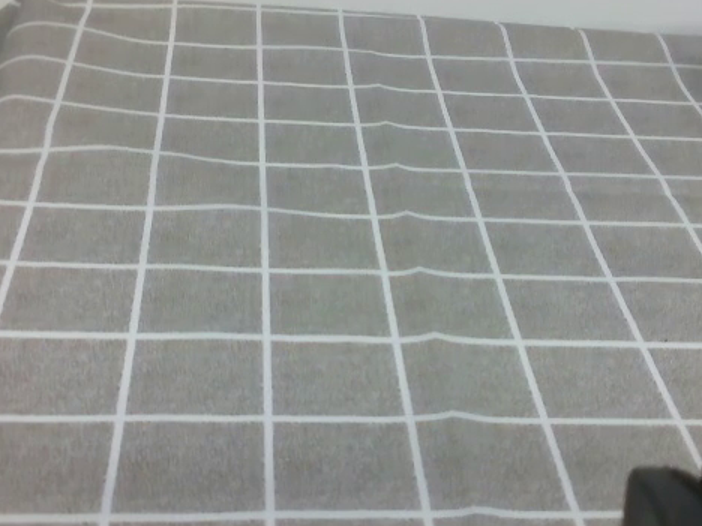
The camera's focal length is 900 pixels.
Looking at this photo, is the spot at pixel <264, 213> farther from the camera than the spot at pixel <314, 498>?
Yes
Could you estimate how far the spot at pixel <519, 197> is from the camera? No need to be exact.
Seen from the camera, the spot at pixel <519, 197> lies at a depth of 42 centimeters.
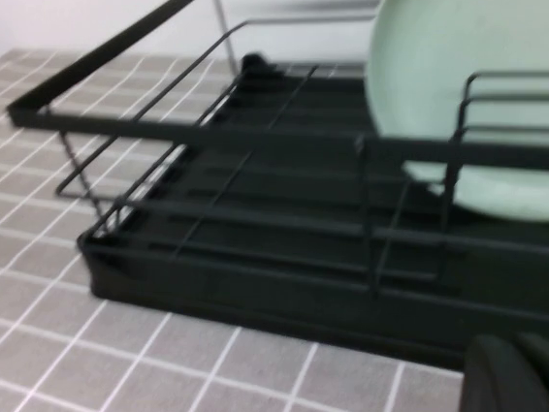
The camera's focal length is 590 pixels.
Looking at this photo, is the spot at pixel <51, 63> farther from the camera than the spot at pixel <380, 19>?
Yes
Could you estimate how far the spot at pixel <538, 375> is from the camera? No need to be exact.
Seen from the camera, the spot at pixel <538, 375> lies at a depth of 10 centimeters.
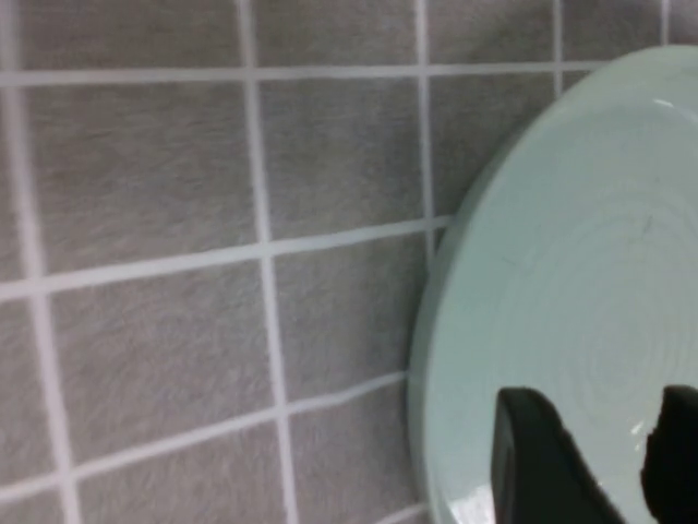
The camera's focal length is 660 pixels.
Looking at this photo, is the spot at pixel <624, 164> farther from the camera than the spot at pixel <264, 413>?
Yes
Could you estimate how far the spot at pixel <171, 452> is from the camera? No need to be exact.
Seen from the camera, the spot at pixel <171, 452> lies at a depth of 15 centimeters.
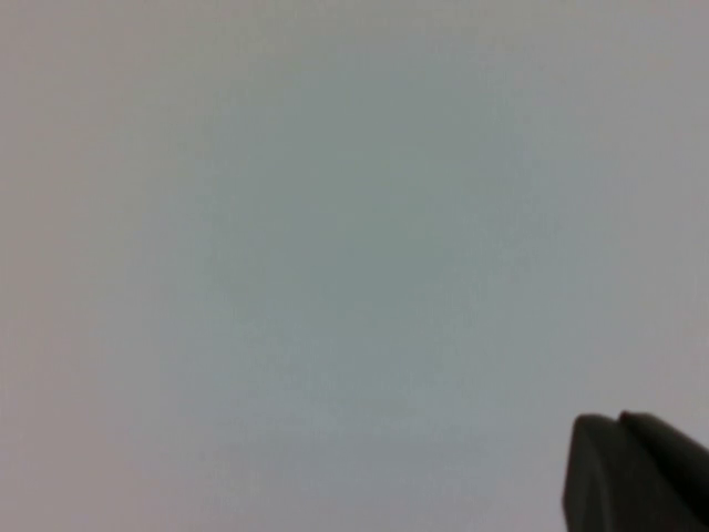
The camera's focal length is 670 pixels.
Looking at this photo, is the spot at pixel <599, 426> farther from the camera than the spot at pixel <671, 493>?
Yes
Could you estimate how far the spot at pixel <603, 443> is from the camera? No need to be exact.
Seen from the camera, the spot at pixel <603, 443> lies at a depth of 10 centimeters.
